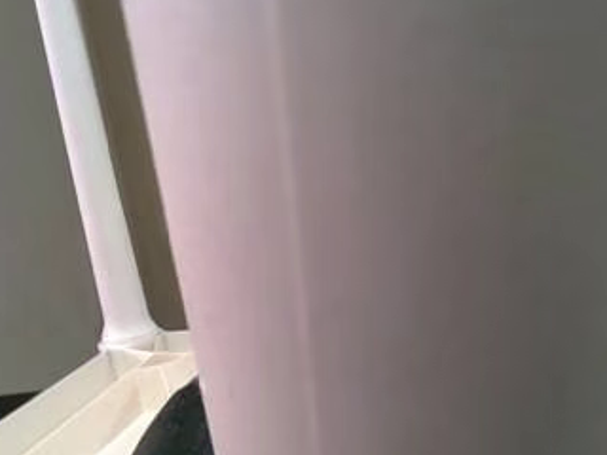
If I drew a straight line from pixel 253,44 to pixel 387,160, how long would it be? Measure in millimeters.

~11mm.

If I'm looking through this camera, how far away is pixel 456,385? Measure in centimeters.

~5cm.

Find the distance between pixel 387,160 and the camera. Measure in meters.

~0.05m.

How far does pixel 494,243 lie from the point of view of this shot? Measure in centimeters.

~5cm.

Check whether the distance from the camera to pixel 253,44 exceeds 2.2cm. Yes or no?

Yes.

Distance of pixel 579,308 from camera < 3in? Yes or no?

Yes.

